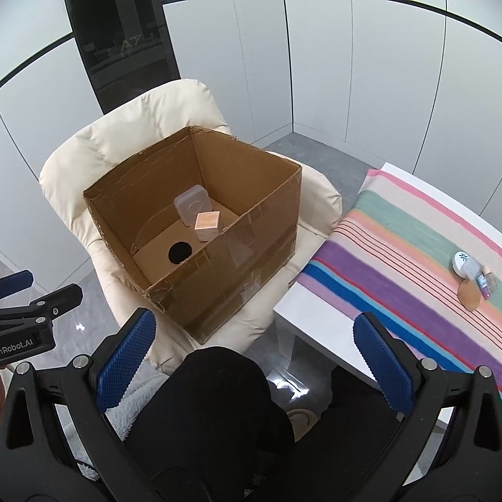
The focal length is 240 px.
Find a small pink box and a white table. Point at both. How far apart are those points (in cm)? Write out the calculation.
Small pink box: pixel (206, 224), depth ≈ 50.3 cm
White table: pixel (314, 324), depth ≈ 36.6 cm
Difference in the image plane ≈ 26.4 cm
Depth difference = 50.3 − 36.6 = 13.7 cm
Straight-line distance = √(difference in the image plane² + depth difference²) = √(26.4² + 13.7²) = 29.7 cm
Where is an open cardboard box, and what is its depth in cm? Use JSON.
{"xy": [213, 294], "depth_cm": 32.7}
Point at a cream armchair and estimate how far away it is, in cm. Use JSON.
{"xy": [70, 170], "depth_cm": 40.8}
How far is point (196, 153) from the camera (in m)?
0.518
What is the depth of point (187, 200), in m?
0.516
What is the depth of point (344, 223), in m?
0.474
